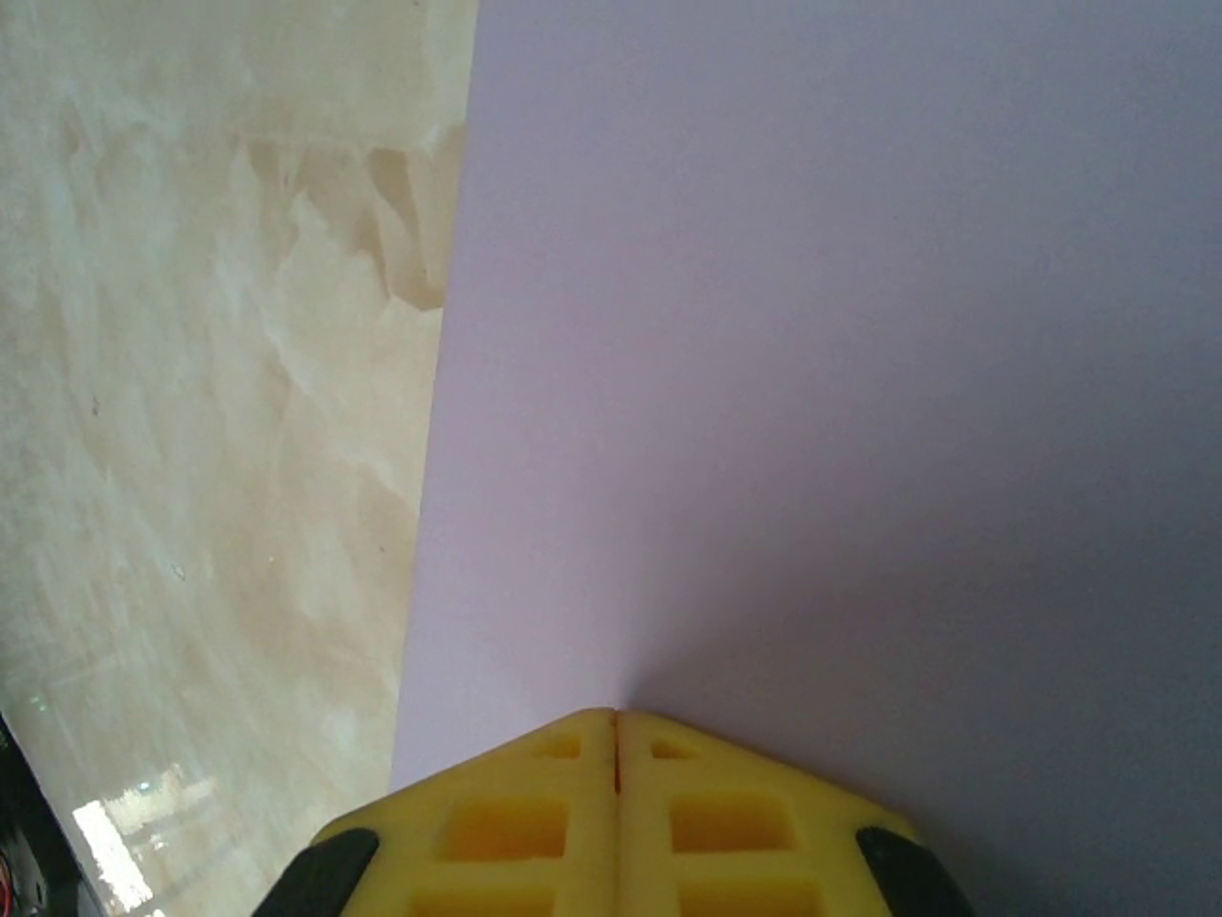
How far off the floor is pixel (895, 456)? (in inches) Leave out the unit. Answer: 0.0
